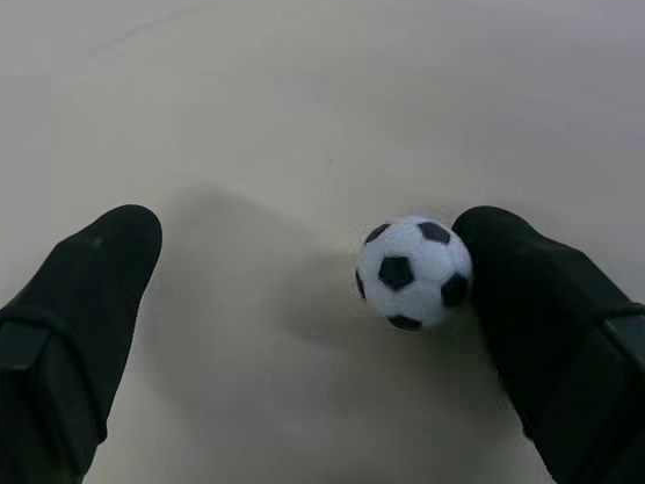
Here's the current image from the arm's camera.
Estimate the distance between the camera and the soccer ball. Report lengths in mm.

82 mm.

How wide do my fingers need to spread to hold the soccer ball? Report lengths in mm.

21 mm.

